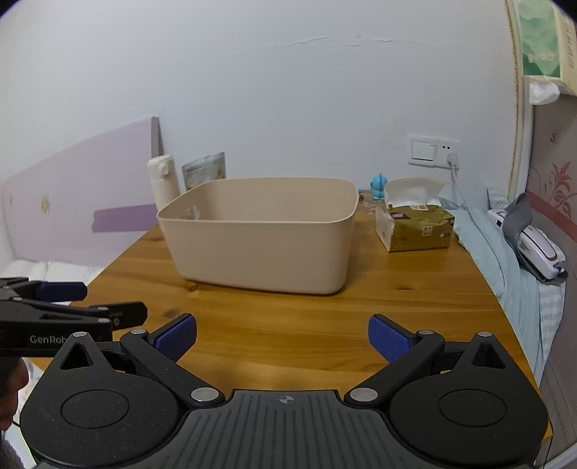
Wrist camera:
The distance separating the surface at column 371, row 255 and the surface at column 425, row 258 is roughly 0.102 m.
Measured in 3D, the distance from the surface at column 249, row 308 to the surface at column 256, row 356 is 0.087 m.
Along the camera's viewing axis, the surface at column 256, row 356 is 0.296 m out.
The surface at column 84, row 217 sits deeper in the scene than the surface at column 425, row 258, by 0.463 m.
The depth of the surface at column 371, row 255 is 0.464 m.
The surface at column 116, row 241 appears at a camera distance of 0.900 m.
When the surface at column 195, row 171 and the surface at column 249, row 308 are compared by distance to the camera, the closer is the surface at column 249, row 308.
